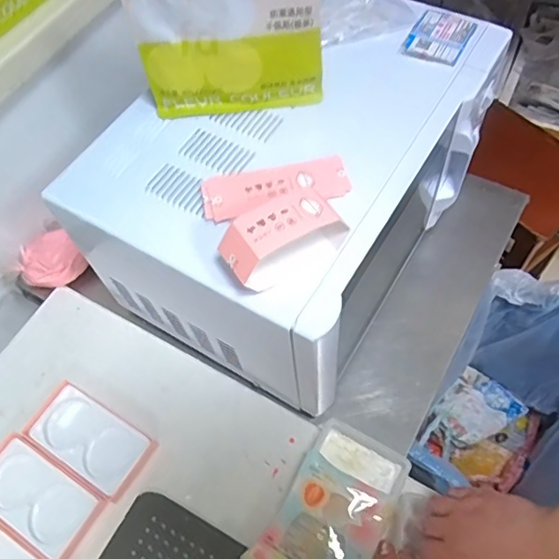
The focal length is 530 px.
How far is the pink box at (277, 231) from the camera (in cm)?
44.9
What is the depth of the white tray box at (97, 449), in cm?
64.4
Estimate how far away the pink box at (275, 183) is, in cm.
51.1
